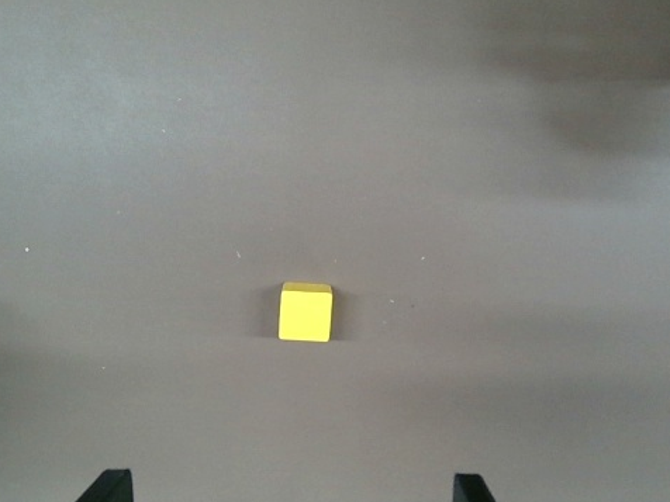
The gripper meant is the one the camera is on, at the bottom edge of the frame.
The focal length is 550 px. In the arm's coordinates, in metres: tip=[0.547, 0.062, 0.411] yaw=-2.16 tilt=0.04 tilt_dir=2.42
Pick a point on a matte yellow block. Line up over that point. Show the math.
Matte yellow block: pixel (306, 314)
Where the gripper would land: (321, 286)
Gap right in the picture: about -0.016 m
Gap up in the picture: about -0.024 m
Picture right, in the arm's axes = (cos(yaw), sin(yaw)) = (cos(-2.16), sin(-2.16)) = (-0.556, -0.831)
Picture up, in the arm's axes = (-sin(yaw), cos(yaw)) = (0.831, -0.556)
Move = gap right * picture right + gap up * picture up = -0.016 * (-0.556, -0.831) + (-0.024) * (0.831, -0.556) = (-0.011, 0.027) m
Goal = tip + move = (0.547, 0.062) + (-0.011, 0.027) = (0.536, 0.089) m
Length of the move = sqrt((-0.011)^2 + 0.027^2) = 0.029 m
Lined up to begin with (within 0.02 m)? 0.029 >= 0.02, so no
